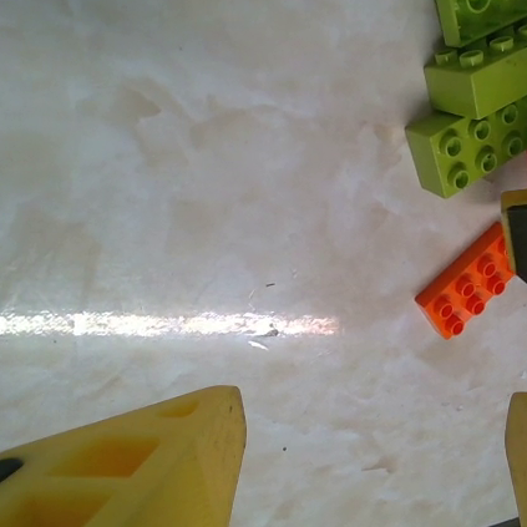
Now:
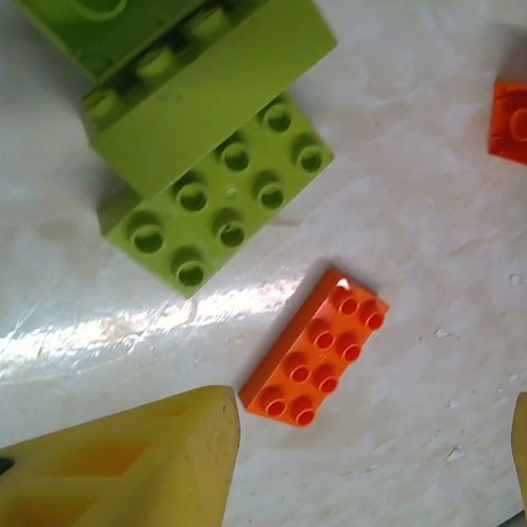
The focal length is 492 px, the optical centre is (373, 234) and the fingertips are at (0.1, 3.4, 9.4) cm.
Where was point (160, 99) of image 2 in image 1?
[507, 62]
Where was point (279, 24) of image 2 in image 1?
out of view
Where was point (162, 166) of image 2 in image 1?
[492, 101]
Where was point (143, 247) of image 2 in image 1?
[450, 151]
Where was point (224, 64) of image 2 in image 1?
out of view
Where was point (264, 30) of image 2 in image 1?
out of view
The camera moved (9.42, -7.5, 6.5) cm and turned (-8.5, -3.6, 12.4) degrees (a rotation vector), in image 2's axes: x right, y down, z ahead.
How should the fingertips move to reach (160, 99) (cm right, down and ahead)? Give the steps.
Match in image 1: (507, 62)
Lens distortion: small
Without the rotation = (507, 62) rotated by (8.5, 3.6, -12.4) degrees = (499, -60)
Shift in x = 499 - 160 = 339 px
Pixels from centre = 499 - 373 = 126 px
Depth = (focal length · move right - pixels from centre · move ahead) / shift = (492 · 9.42 - 126 · 6.5) / 339 = (4634.64 - 819) / 339 = 3815.64 / 339 = 11.3 cm
Right of the camera = (x - centre x) · depth / focal length = (160 - 373) · 11.3 / 492 = -4.9 cm
Down from the camera = (y - centre y) · depth / focal length = (99 - 234) · 11.3 / 492 = -3.1 cm
Offset = (right, down, depth) - fingertips = (-4.9, -3.1, 11.3) - (0.1, 3.4, 9.4) = (-5.0, -6.5, 1.9) cm
Between the fingers? no
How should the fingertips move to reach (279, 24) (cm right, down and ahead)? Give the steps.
Match in image 1: out of view, so can't triangulate
Depth by eye ≈ 11.9 cm
Right of the camera = (x - centre x) · depth / focal length = (279 - 373) · 11.9 / 492 = -2.3 cm
Down from the camera = (y - centre y) · depth / focal length = (24 - 234) · 11.9 / 492 = -5.1 cm
Offset = (right, down, depth) - fingertips = (-2.3, -5.1, 11.9) - (0.1, 3.4, 9.4) = (-2.4, -8.5, 2.5) cm
Between the fingers? no
